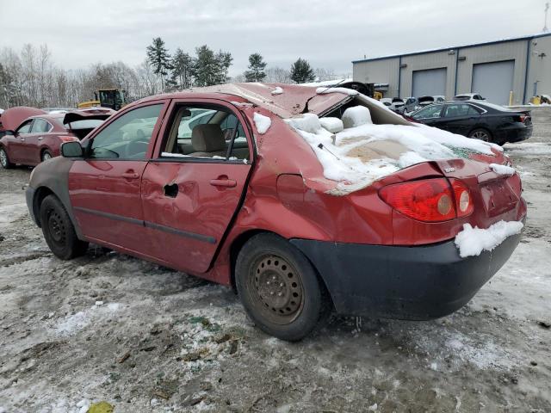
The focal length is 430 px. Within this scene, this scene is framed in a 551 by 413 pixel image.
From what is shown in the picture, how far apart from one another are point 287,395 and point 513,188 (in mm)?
1940

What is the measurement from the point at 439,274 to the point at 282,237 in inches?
35.4

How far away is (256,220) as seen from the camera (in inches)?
104

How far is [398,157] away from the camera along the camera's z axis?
2.57 meters

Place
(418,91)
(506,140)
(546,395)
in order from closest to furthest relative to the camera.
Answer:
(546,395), (506,140), (418,91)

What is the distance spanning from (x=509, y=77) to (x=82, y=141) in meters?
42.1

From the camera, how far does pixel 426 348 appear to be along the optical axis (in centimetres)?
270

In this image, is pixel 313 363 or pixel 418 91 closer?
pixel 313 363

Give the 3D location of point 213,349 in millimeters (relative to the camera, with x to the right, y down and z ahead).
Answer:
(-396, 909, 2746)

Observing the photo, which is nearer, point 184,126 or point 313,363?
point 313,363

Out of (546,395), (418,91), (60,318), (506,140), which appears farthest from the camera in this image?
(418,91)

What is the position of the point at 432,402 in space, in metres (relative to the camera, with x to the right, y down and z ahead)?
(0.81, 1.00, 2.22)

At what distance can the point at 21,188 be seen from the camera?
899 cm

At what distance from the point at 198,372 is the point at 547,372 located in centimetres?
199

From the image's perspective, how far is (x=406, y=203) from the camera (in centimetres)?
219

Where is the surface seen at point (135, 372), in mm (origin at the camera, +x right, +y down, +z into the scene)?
(-826, 979, 2559)

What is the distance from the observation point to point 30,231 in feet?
18.7

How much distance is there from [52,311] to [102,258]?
3.72 ft

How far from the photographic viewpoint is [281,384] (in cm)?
241

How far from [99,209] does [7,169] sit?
10.1 meters

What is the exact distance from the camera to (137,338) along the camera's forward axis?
291cm

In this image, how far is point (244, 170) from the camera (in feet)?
8.97

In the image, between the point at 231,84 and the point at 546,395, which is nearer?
the point at 546,395
